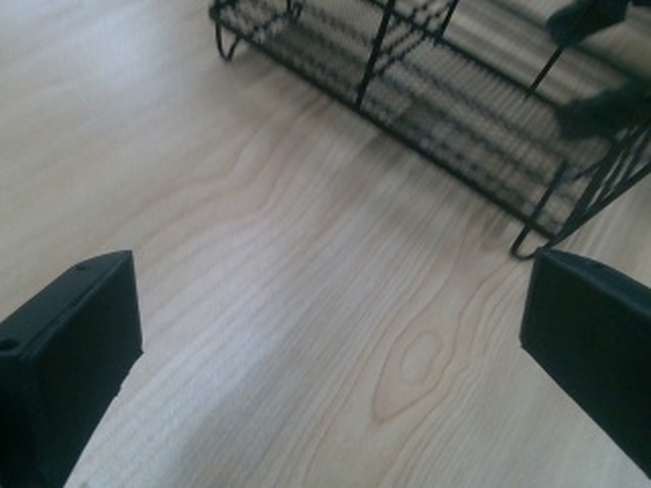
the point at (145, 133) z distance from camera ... 8 in
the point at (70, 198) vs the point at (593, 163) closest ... the point at (70, 198)
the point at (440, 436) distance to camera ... 7 in
